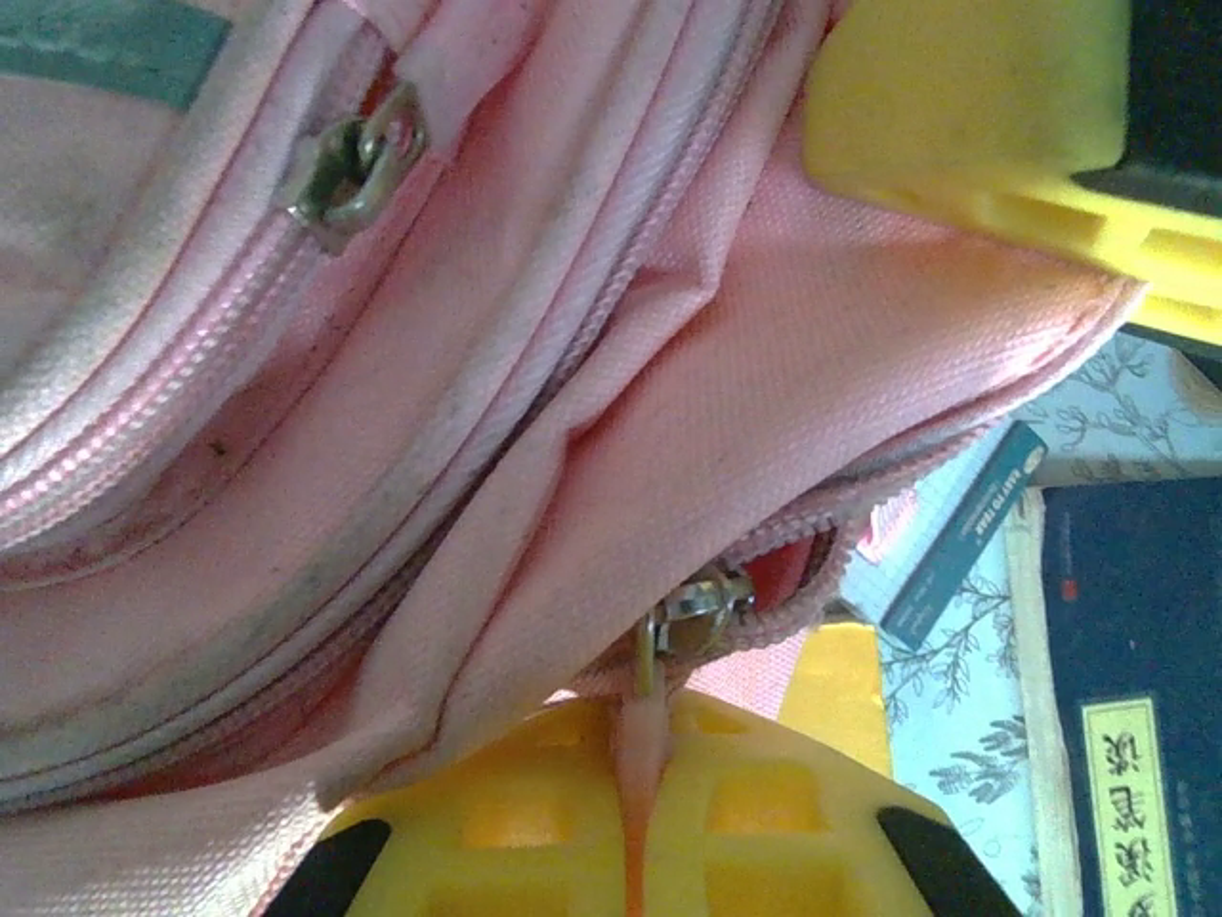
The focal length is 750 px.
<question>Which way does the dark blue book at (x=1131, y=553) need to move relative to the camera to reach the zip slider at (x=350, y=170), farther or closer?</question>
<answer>closer</answer>
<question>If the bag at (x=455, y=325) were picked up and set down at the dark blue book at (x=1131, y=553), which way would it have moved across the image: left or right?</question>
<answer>right</answer>
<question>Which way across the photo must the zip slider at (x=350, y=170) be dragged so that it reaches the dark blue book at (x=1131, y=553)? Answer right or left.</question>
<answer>right</answer>
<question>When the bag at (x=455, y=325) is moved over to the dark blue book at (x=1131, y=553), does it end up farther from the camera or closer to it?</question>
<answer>farther</answer>
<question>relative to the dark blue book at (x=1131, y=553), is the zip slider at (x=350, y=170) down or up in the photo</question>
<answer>up</answer>
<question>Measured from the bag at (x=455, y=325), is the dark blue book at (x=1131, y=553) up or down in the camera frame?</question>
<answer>down</answer>
